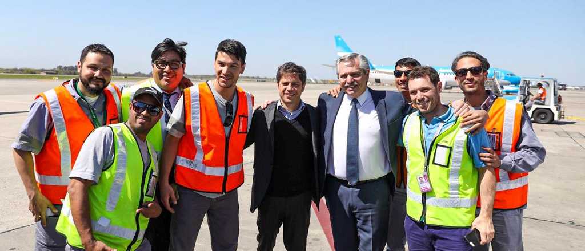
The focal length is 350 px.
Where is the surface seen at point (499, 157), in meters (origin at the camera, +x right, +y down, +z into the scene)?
(1.41, 0.22, 2.41)

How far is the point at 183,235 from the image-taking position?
113 inches

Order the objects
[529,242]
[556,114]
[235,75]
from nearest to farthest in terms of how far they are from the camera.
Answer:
[235,75] → [529,242] → [556,114]

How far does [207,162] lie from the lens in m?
2.84

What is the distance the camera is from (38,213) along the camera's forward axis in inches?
96.7

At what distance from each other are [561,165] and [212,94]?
30.1 feet

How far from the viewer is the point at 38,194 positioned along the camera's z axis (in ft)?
8.12

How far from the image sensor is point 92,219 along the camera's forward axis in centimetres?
207

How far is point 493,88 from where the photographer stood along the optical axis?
3998mm

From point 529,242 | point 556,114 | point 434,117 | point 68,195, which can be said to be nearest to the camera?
point 68,195

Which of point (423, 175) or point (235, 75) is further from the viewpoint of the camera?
point (235, 75)

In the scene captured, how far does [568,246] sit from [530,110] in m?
14.7

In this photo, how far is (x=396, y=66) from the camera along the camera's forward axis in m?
3.77

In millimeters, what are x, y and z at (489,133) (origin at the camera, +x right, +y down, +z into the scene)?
(1423, 60, 2551)

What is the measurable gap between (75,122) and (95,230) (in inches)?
33.6

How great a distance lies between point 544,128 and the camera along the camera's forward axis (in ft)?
48.4

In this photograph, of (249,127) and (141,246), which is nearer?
(141,246)

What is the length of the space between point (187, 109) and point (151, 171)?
2.27 feet

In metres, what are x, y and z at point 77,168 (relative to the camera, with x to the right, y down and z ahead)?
(-1.21, 0.24, 2.00)

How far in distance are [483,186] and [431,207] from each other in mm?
362

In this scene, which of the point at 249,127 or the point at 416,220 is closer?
the point at 416,220

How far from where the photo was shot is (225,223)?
297cm

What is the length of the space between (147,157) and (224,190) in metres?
0.79
